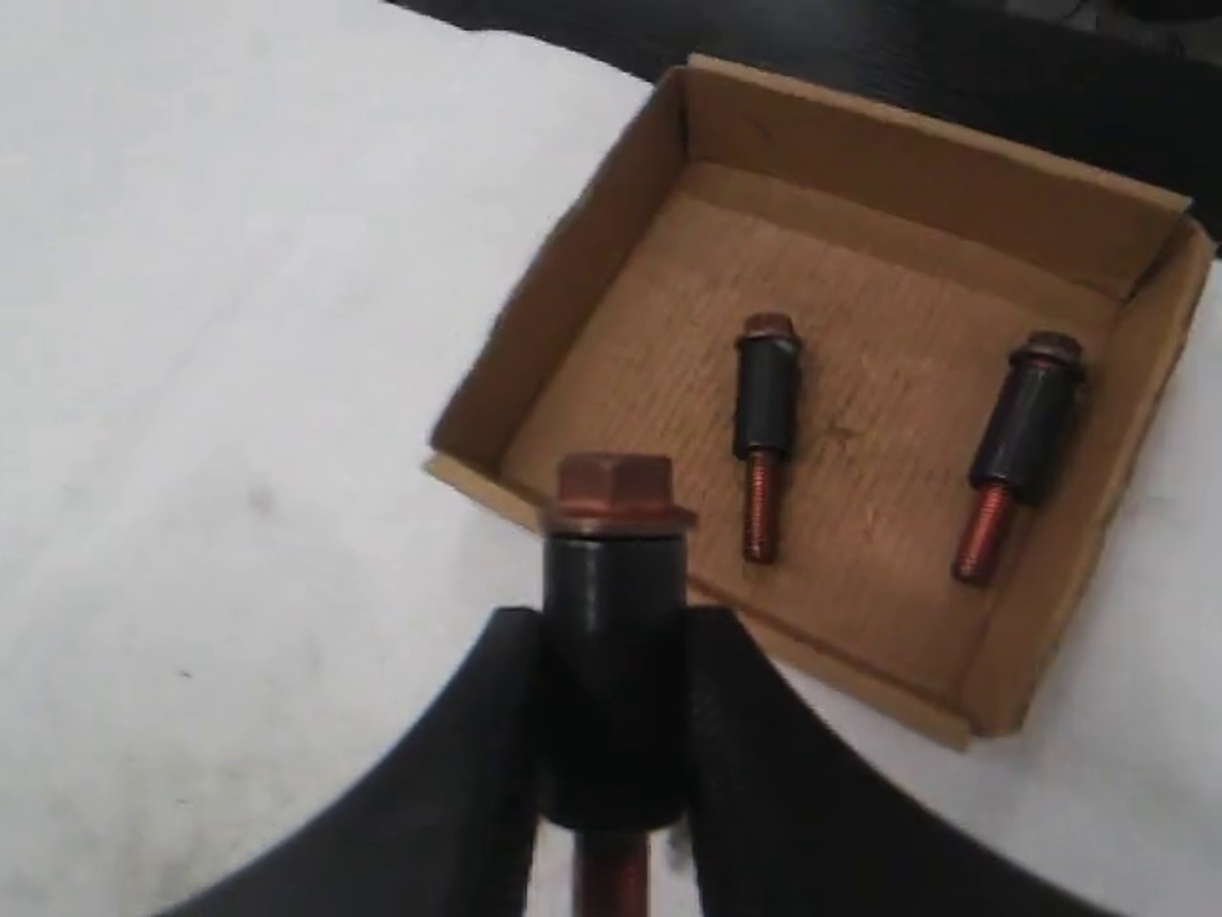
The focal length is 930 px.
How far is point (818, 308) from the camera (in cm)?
29.5
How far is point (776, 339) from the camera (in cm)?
27.4
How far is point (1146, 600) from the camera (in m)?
0.246
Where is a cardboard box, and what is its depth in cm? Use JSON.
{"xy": [898, 182], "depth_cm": 28.9}
